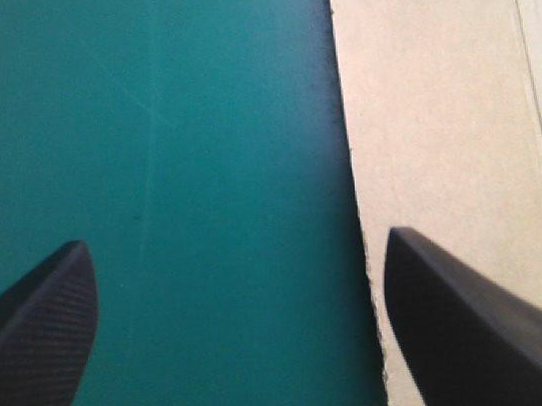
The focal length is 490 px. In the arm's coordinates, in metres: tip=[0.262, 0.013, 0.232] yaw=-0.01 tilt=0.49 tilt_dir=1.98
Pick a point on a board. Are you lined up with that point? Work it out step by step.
Board: pixel (436, 125)
Going straight down, the gripper lands at: (296, 217)
Error right in the picture ≈ 0.076 m
Error up in the picture ≈ 0.048 m
Picture right, in the arm's axes = (cos(yaw), sin(yaw)) = (cos(-0.01), sin(-0.01)) = (1.000, -0.010)
Picture up, in the arm's axes = (-sin(yaw), cos(yaw)) = (0.010, 1.000)
Move = error right × picture right + error up × picture up = 0.076 × (1.000, -0.010) + 0.048 × (0.010, 1.000) = (0.076, 0.047) m
Goal = tip + move = (0.262, 0.013) + (0.076, 0.047) = (0.338, 0.060) m
Length of the move = √(0.076² + 0.047²) = 0.089 m
Lined up (within 0.02 m)? 0.089 ≥ 0.02, so no
